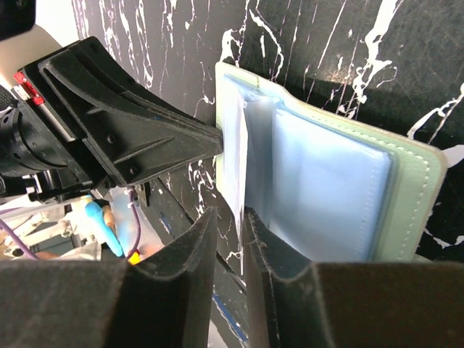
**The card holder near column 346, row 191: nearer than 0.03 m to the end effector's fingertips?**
no

